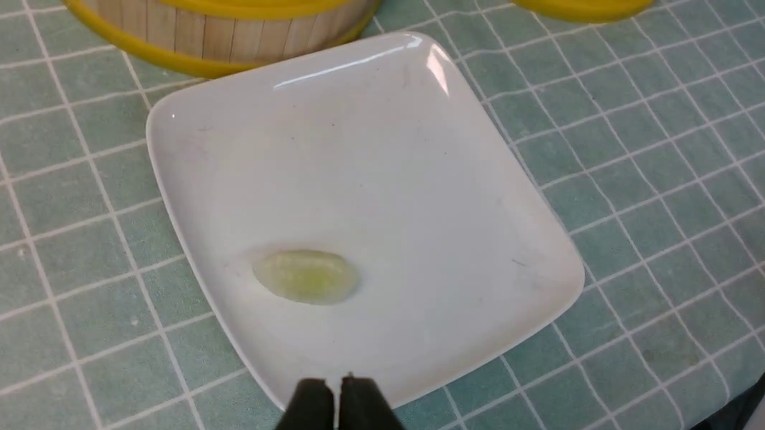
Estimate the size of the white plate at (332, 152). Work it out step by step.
True size ~ 23.5 cm
Edge pixels: (286, 62), (444, 382)
Size in pixels = sqrt((444 - 286)**2 + (382 - 62)**2) = 357 px
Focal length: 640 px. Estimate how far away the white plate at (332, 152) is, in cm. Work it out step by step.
Distance from the camera = focal length * true size / size in pixels = 640 * 23.5 / 357 = 42.1 cm
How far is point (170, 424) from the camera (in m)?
0.350
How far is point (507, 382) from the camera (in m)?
0.409
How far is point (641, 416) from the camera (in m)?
0.425
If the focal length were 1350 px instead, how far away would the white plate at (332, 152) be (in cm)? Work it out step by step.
Distance from the camera = focal length * true size / size in pixels = 1350 * 23.5 / 357 = 88.9 cm
